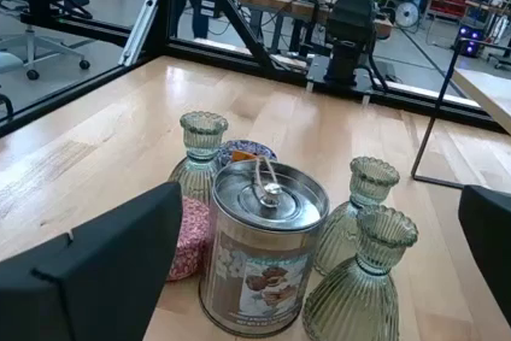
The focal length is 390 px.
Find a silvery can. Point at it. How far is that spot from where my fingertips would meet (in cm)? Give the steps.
Where the fingertips would meet: at (326, 204), depth ≈ 10.9 cm
Silvery can: at (270, 199), depth ≈ 23.1 cm
Ahead = object depth − fingertip depth = 23.1 − 10.9 = 12.2 cm
Right of the fingertips ≈ -2.1 cm
Down from the fingertips ≈ 1.8 cm
Distance = √(ahead² + right² + down²) = √(12.2² + (-2.1)² + 1.8²) = 12.5 cm
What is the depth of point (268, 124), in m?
0.560
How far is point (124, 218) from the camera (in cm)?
8.1
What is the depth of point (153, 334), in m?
0.240
